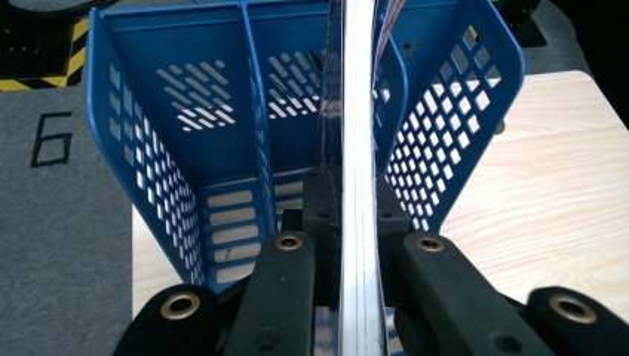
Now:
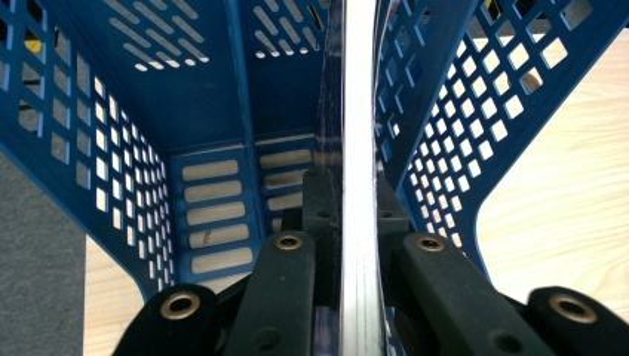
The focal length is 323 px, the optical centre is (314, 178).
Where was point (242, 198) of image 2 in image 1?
[256, 221]
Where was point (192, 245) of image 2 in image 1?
[216, 260]
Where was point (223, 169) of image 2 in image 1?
[240, 198]
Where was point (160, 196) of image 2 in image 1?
[193, 220]
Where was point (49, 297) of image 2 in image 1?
[72, 312]
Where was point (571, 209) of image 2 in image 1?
[530, 227]
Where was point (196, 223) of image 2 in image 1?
[219, 242]
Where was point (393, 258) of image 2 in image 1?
on the gripper
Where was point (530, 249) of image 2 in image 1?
[494, 261]
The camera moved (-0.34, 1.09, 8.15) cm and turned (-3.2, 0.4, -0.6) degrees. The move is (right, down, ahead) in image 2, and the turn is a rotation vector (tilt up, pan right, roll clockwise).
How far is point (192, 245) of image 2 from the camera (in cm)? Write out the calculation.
In image 1: (216, 260)
Lens distortion: small
Corrected for the turn = (216, 260) rotated by (3.2, -0.4, 0.6) degrees = (214, 240)
Parallax in x = 214 − 192 = 22 px
Pixels from centre = 214 − 314 = -100 px
Depth = (focal length × move right − pixels from centre × move ahead) ÷ parallax = (323 × (-0.34) − (-100) × 8.15) ÷ 22 = (-109.82 − (-815)) ÷ 22 = 705.18 ÷ 22 = 32.1 cm
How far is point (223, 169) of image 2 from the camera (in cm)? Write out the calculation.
In image 1: (240, 198)
Lens distortion: small
Corrected for the turn = (240, 198) rotated by (3.2, -0.4, 0.6) degrees = (238, 179)
Parallax in x = 238 − 223 = 15 px
Pixels from centre = 238 − 314 = -76 px
Depth = (focal length × move right − pixels from centre × move ahead) ÷ parallax = (323 × (-0.34) − (-76) × 8.15) ÷ 15 = (-109.82 − (-619.4)) ÷ 15 = 509.58 ÷ 15 = 34.0 cm
